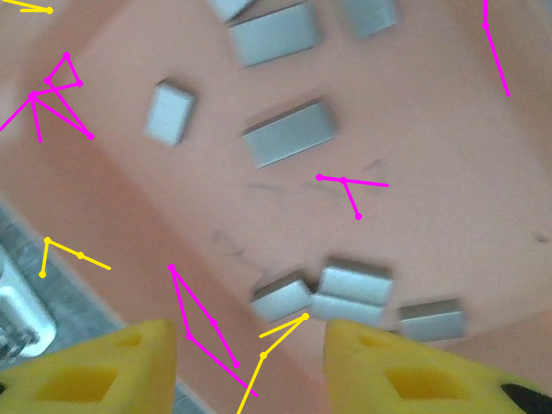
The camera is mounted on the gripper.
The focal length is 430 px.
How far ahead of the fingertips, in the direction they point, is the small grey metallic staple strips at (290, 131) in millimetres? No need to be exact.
60 millimetres
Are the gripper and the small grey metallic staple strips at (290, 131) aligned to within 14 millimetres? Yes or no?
No
